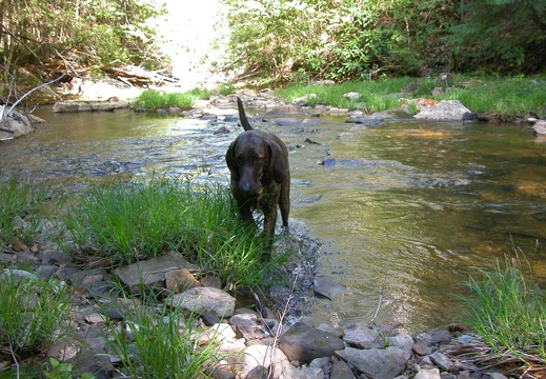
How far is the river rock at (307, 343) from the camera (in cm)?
259.8
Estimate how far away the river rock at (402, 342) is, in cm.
271.5
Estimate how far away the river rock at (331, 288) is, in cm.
374.0
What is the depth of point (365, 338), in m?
2.791
